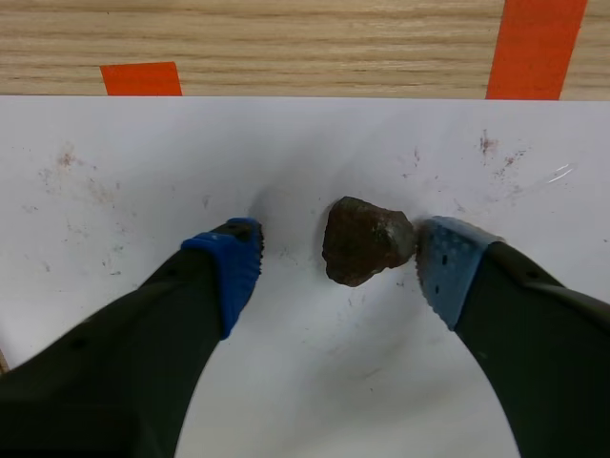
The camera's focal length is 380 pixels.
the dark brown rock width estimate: 2.6cm.
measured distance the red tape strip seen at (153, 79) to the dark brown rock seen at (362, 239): 7.0cm.
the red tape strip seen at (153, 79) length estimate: 2.0cm.
